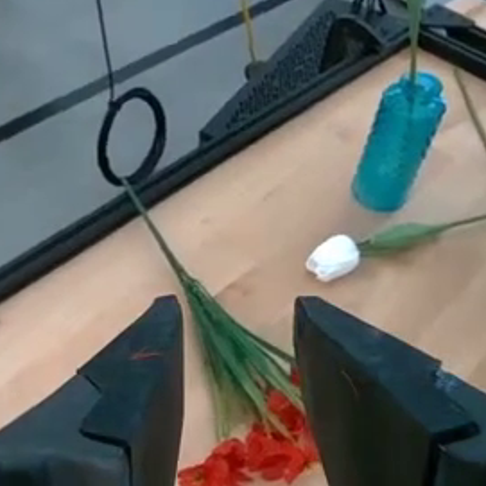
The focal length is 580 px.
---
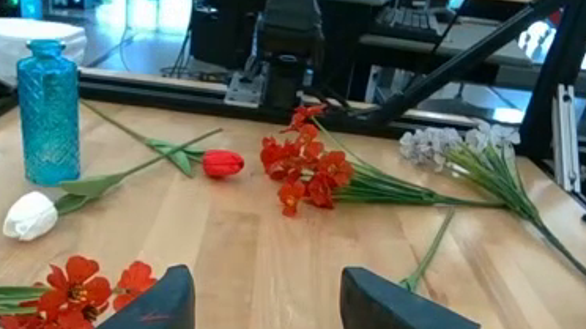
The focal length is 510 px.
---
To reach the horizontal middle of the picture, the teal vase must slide right.
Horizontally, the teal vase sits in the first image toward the right.
